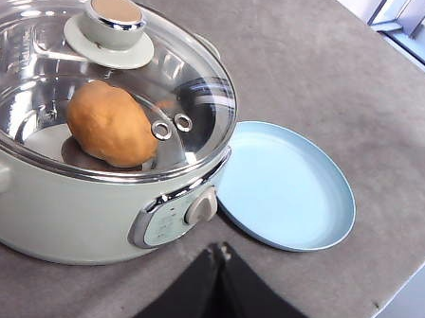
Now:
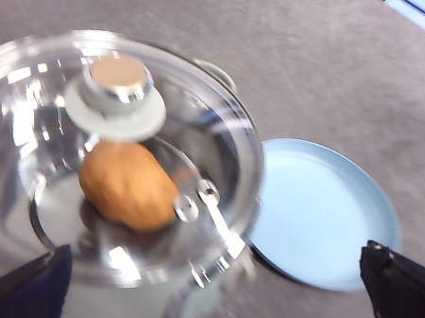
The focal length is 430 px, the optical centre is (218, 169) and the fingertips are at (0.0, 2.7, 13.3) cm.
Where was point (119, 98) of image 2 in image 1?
[113, 26]
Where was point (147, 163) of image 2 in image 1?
[131, 105]
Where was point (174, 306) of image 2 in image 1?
[139, 220]
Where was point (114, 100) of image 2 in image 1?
[109, 27]
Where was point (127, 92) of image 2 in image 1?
[122, 26]
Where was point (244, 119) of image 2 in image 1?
[226, 86]
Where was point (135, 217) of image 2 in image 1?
[114, 149]
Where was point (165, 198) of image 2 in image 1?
[144, 137]
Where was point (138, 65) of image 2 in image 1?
[136, 9]
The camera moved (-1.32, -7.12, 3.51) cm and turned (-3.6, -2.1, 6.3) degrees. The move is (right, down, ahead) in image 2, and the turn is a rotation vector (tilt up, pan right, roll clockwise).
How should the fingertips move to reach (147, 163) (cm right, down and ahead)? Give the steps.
Match in image 1: (131, 105)
Lens distortion: small
With the camera's turn undone = (131, 105) rotated by (3.6, 2.1, -6.3) degrees = (138, 87)
Shift in y = 87 - 163 = -76 px
Pixels from centre = 87 - 169 = -82 px
Depth = (focal length * move down - pixels from centre * move ahead) / shift = (430 * (-7.12) - (-82) * 3.51) / (-76) = (-3061.6 - (-287.82)) / (-76) = -2773.78 / (-76) = 36.5 cm
Right of the camera = (x - centre x) * depth / focal length = (147 - 218) * 36.5 / 430 = -6.0 cm
Down from the camera = (y - centre y) * depth / focal length = (163 - 169) * 36.5 / 430 = -0.5 cm
From the fingertips = (right, down, depth) - fingertips = (-6.0, -0.5, 36.5) - (0.0, 2.7, 13.3) = (-6.0, -3.2, 23.2) cm
Between the fingers? no
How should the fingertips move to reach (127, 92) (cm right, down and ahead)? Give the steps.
Match in image 1: (122, 26)
Lens distortion: small
With the camera's turn undone = (122, 26) rotated by (3.6, 2.1, -6.3) degrees = (120, 8)
Shift in y = 8 - 92 = -84 px
Pixels from centre = 8 - 169 = -161 px
Depth = (focal length * move down - pixels from centre * move ahead) / shift = (430 * (-7.12) - (-161) * 3.51) / (-84) = (-3061.6 - (-565.11)) / (-84) = -2496.49 / (-84) = 29.7 cm
Right of the camera = (x - centre x) * depth / focal length = (127 - 218) * 29.7 / 430 = -6.3 cm
Down from the camera = (y - centre y) * depth / focal length = (92 - 169) * 29.7 / 430 = -5.3 cm
From the fingertips = (right, down, depth) - fingertips = (-6.3, -5.3, 29.7) - (0.0, 2.7, 13.3) = (-6.3, -8.0, 16.4) cm
Between the fingers? no
